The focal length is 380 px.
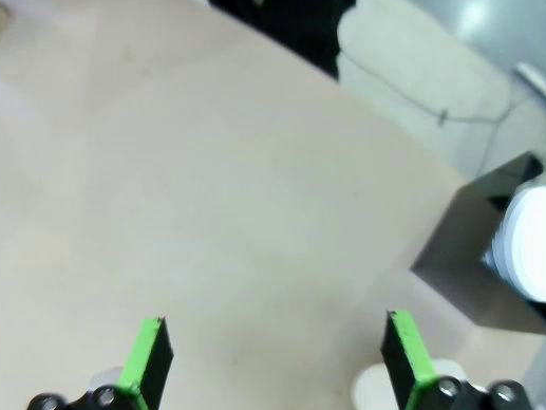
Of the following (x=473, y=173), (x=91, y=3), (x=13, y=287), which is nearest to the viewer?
(x=13, y=287)

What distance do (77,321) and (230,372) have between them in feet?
0.56

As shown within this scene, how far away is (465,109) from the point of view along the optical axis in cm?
139.0

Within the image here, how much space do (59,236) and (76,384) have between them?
0.17 meters

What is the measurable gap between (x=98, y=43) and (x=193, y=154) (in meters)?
0.20

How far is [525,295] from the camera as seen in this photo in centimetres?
25.4

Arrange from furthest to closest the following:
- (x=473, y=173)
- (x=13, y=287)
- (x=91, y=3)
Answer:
1. (x=473, y=173)
2. (x=91, y=3)
3. (x=13, y=287)

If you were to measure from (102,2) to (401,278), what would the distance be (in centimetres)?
50.5

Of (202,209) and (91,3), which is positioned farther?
(91,3)

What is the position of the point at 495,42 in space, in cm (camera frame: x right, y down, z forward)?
(104.0, -76.4, 147.1)

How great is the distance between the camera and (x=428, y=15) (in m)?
1.47

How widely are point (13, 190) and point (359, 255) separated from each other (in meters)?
0.40

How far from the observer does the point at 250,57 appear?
0.42 meters

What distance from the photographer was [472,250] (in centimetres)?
27.5

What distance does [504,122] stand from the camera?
1391 millimetres

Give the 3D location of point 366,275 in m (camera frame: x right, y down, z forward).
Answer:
(0.097, 0.071, 0.382)

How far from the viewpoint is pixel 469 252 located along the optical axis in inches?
11.00

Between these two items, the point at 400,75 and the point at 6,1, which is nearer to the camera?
the point at 6,1

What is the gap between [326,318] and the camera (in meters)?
0.37

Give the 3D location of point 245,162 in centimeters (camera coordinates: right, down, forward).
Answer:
(-2.8, -4.5, 39.9)

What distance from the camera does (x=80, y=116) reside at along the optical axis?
1.318 ft

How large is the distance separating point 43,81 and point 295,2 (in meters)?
0.36
